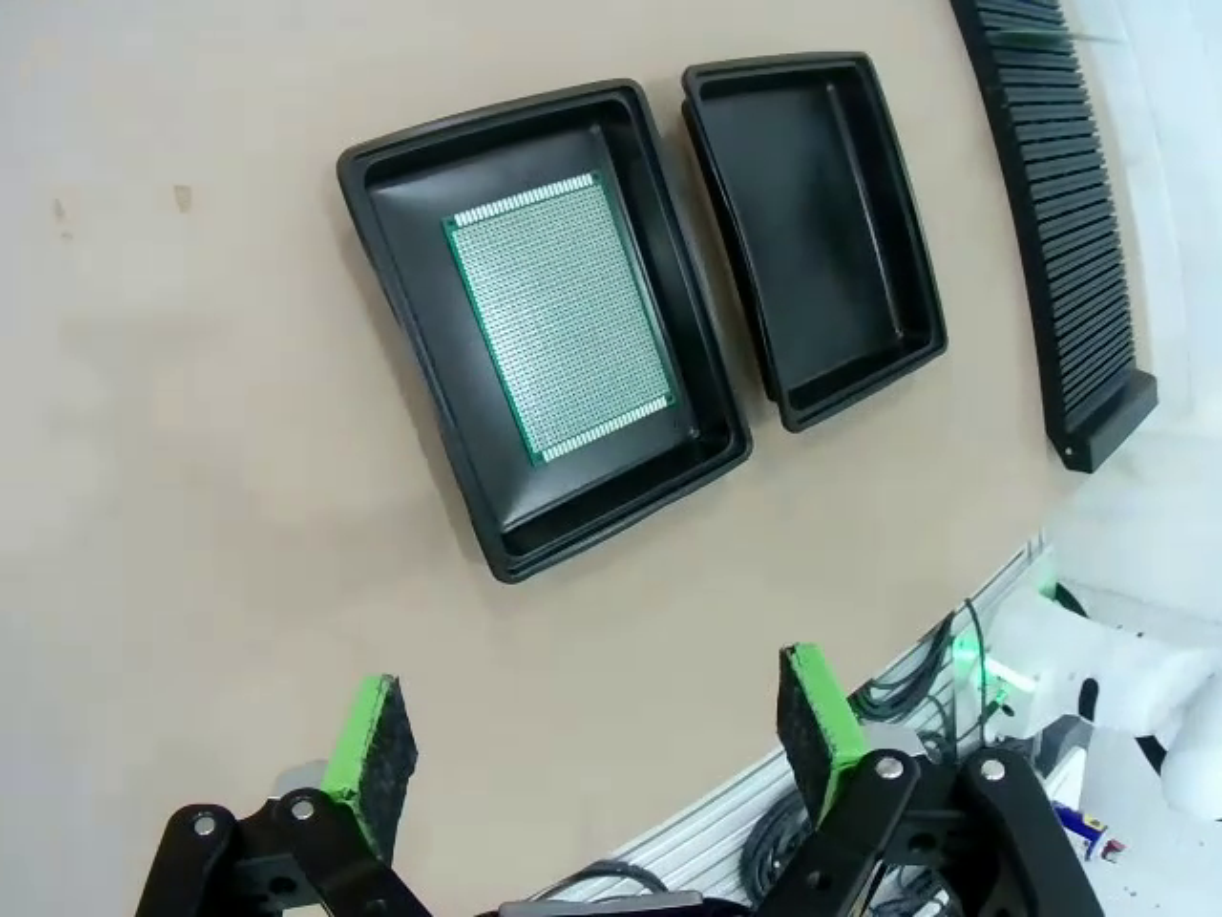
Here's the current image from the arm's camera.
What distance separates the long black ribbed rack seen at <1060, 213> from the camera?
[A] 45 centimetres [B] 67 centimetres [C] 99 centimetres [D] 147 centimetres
A
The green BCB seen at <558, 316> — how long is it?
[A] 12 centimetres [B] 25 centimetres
A
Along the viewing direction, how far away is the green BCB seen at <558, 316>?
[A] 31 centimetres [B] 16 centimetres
A
